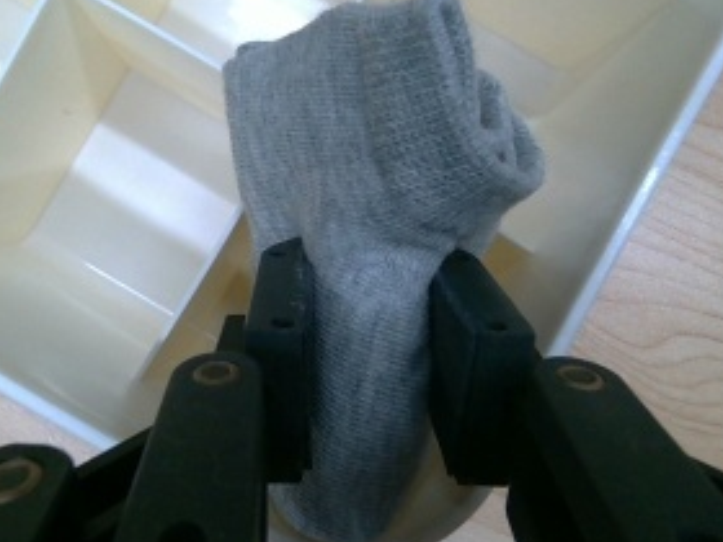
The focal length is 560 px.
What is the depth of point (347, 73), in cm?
8.0
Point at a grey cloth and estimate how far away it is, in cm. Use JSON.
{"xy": [388, 156], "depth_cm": 7.9}
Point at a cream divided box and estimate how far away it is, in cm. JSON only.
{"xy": [3, 194], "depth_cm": 13.9}
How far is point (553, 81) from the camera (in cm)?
16.4
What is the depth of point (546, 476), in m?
0.063
